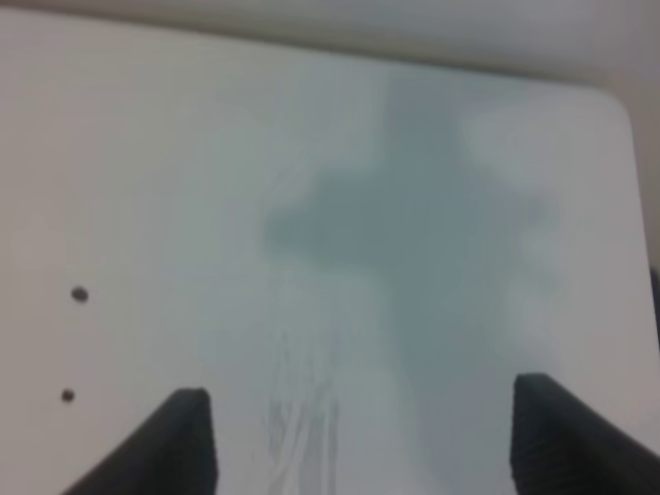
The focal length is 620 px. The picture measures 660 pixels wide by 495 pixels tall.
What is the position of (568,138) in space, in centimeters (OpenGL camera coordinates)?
(19.6, 9.2, -50.9)

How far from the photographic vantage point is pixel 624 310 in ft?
1.55

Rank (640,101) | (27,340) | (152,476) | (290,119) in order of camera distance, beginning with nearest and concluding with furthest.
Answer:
(152,476), (27,340), (290,119), (640,101)

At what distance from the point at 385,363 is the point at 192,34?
282 mm

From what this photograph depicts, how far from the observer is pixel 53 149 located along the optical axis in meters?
0.42

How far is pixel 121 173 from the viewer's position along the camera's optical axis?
0.43m

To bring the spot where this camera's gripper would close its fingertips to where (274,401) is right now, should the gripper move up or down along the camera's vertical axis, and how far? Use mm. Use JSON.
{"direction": "down", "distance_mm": 66}

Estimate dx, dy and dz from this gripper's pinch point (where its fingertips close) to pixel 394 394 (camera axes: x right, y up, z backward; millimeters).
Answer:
(40, -65, -299)

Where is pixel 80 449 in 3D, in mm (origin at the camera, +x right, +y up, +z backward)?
(-147, -117, -373)

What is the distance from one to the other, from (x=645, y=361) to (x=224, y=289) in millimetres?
312

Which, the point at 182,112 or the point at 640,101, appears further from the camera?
the point at 640,101

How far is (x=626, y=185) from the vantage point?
0.51 m

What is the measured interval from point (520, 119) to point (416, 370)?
0.23 metres

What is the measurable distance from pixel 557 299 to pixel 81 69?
0.38 metres

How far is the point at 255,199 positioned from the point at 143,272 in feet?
0.30

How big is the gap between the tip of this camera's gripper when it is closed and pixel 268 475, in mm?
294

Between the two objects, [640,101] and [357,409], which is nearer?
[357,409]

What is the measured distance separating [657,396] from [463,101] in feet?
0.87

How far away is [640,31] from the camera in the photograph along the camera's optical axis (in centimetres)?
50.8

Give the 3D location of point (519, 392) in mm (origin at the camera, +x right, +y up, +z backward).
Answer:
(34, -25, -111)

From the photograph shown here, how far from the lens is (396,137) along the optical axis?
47.8 cm

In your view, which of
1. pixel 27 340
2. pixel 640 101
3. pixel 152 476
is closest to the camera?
pixel 152 476

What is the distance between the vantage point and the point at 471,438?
0.42 m

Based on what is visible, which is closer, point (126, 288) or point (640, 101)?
point (126, 288)

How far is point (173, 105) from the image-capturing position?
450mm

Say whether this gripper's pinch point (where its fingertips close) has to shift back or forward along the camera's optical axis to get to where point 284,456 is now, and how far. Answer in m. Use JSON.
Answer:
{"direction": "forward", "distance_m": 0.274}

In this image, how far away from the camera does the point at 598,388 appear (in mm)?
449
